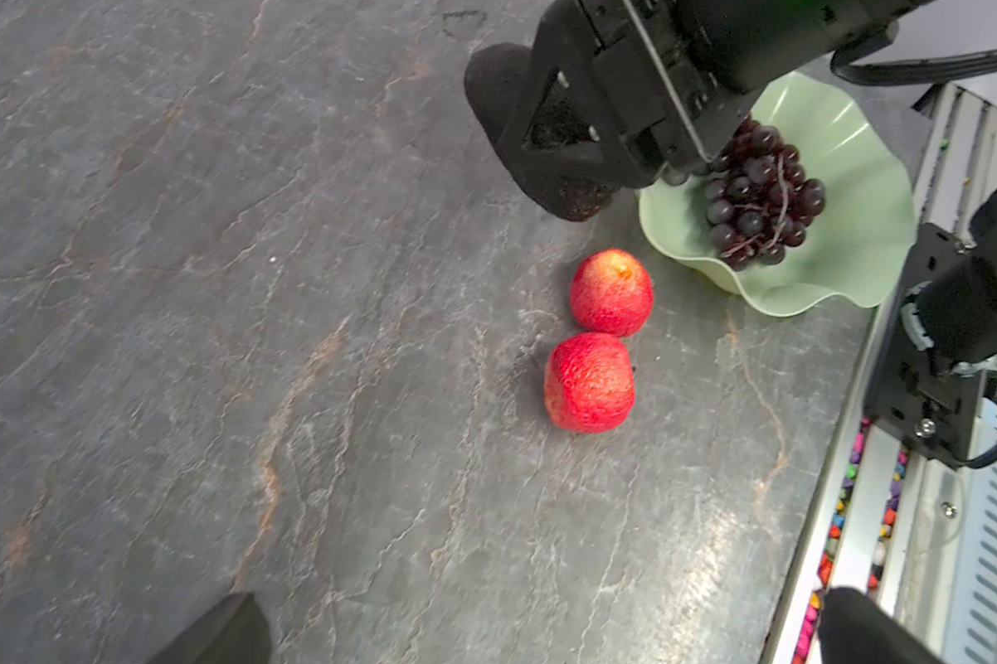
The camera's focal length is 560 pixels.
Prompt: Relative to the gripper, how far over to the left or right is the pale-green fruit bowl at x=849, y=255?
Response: My estimate is 0.229 meters right.

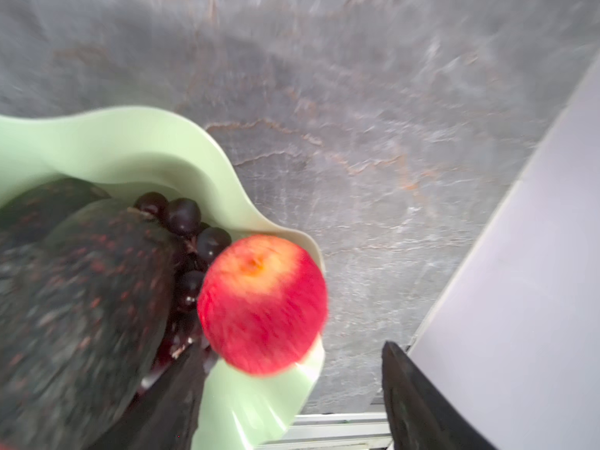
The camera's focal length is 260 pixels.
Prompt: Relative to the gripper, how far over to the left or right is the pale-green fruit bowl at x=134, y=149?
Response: My estimate is 0.053 meters left.

